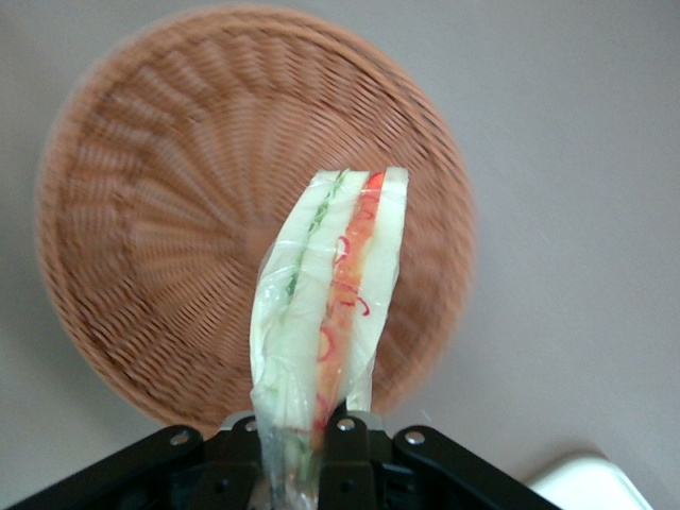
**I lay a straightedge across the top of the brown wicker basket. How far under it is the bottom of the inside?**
4.6 centimeters

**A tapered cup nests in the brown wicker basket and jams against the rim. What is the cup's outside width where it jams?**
26.9 centimeters

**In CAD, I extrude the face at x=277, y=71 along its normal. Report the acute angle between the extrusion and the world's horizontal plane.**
39 deg

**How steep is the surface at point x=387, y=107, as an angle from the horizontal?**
61 deg

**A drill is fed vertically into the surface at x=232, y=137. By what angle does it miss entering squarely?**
1 deg

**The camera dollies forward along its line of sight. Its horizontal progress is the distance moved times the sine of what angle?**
10 deg

